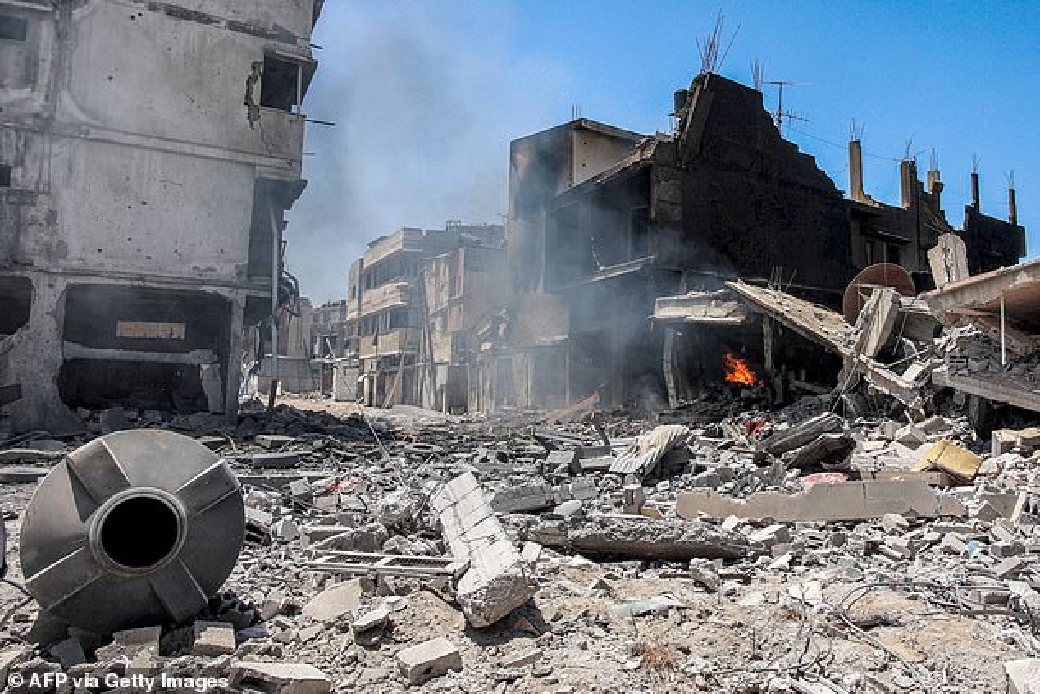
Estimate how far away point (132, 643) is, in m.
3.551
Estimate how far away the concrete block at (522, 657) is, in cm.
377.0
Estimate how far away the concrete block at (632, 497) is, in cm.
773.6
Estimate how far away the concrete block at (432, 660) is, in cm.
366.4
